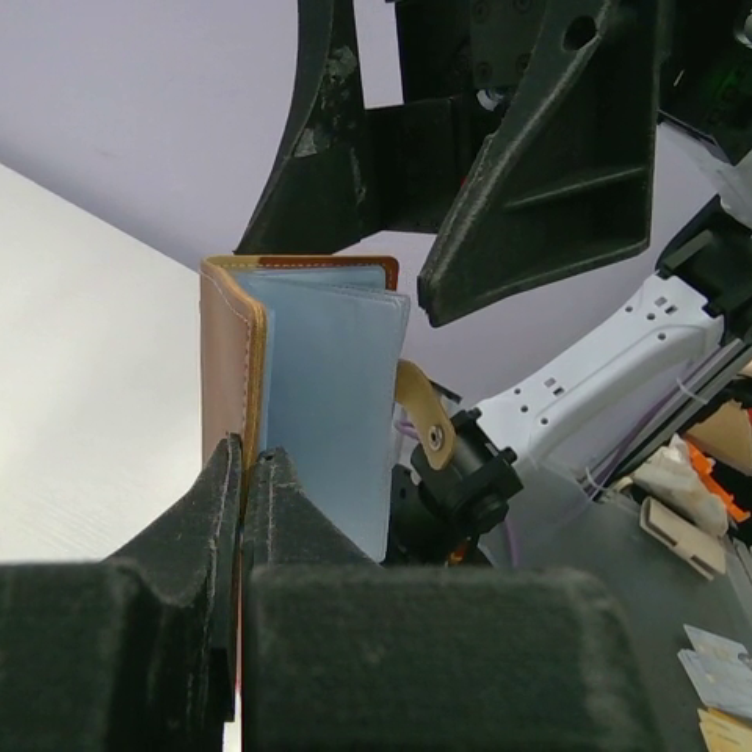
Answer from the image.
Depth to the wallet @ x=301, y=329, please.
169 mm from the camera.

How far do I need to slide sideways to line up with the wallet @ x=301, y=329?
10 mm to the right or so.

